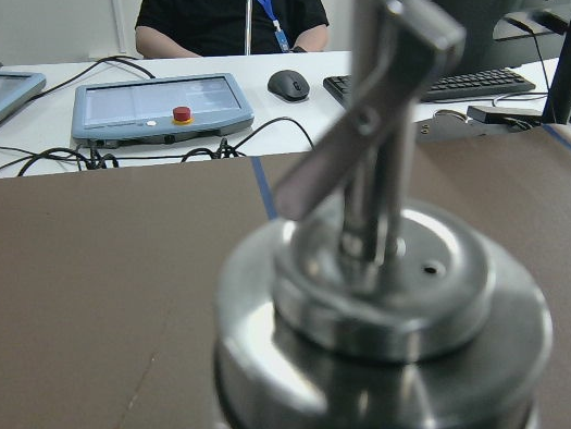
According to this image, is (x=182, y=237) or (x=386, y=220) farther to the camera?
(x=182, y=237)

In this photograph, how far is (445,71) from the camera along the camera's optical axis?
118 millimetres

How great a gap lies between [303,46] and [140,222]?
125.4 centimetres

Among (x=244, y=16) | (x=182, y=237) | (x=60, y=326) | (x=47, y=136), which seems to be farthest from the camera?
(x=244, y=16)

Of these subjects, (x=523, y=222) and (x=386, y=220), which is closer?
(x=386, y=220)

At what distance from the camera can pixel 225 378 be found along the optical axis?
15.1 centimetres

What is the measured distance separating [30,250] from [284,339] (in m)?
0.378

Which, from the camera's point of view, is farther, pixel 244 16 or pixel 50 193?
pixel 244 16

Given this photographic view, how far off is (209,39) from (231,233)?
121.1cm

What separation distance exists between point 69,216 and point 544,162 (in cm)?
54.2

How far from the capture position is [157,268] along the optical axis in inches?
17.10

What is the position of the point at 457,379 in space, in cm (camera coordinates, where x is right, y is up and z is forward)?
(4.6, -4.4, 13.5)

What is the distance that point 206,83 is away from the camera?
99.0cm

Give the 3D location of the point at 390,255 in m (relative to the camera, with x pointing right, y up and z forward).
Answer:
(0.032, -0.012, 0.150)

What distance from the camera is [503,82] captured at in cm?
107.0

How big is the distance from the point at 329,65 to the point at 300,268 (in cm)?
109.7

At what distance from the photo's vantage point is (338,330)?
0.449ft

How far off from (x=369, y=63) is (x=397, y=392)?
8.6 cm

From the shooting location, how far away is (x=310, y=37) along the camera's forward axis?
1612 millimetres

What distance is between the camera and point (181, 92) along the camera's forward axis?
3.120 ft

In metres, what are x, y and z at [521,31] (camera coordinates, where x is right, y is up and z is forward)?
(0.366, 0.284, 0.762)

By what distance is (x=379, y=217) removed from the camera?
14.4 cm

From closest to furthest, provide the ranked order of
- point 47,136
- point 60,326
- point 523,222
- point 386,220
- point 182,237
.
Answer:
1. point 386,220
2. point 60,326
3. point 182,237
4. point 523,222
5. point 47,136
